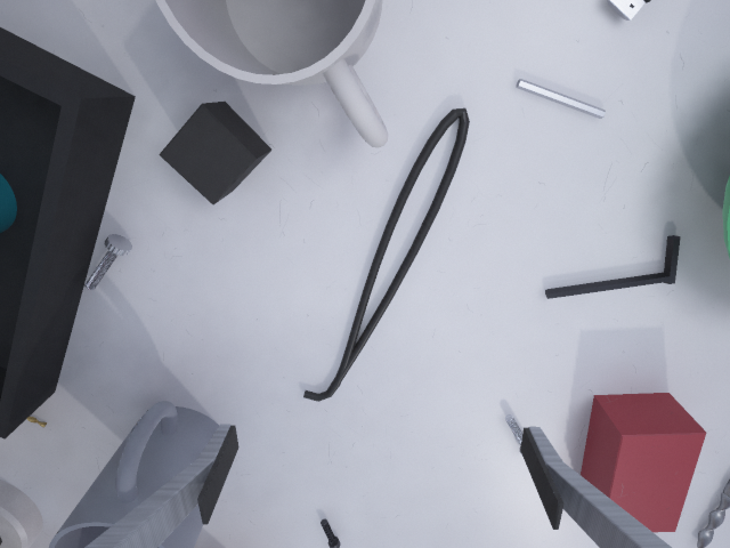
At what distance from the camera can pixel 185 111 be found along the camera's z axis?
0.759 ft

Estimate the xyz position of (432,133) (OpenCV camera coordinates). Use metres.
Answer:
(0.036, -0.075, 0.228)

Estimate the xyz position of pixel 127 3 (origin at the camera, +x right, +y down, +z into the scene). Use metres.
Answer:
(-0.118, -0.134, 0.212)

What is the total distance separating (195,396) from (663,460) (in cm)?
31.4

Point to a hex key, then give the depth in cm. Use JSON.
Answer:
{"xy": [627, 282], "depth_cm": 25.6}

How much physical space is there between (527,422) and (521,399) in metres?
0.023

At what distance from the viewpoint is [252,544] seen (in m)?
0.373

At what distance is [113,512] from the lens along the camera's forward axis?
0.775 feet

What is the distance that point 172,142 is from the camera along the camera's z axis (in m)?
0.205

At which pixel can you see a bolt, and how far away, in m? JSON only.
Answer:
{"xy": [514, 428], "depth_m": 0.301}

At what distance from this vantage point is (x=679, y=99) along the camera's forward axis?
221 mm

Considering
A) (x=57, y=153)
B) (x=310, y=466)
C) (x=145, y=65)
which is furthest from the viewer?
(x=310, y=466)

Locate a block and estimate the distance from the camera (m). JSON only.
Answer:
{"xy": [215, 151], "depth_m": 0.206}

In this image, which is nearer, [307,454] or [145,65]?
[145,65]

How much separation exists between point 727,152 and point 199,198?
0.963 feet

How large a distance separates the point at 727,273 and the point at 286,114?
0.276 metres

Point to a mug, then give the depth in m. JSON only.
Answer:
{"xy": [153, 472], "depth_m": 0.263}

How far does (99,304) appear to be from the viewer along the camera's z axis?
0.923 ft

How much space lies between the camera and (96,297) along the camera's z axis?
279 millimetres

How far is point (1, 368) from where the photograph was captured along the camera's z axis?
0.985 ft

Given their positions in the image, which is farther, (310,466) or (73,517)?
(310,466)
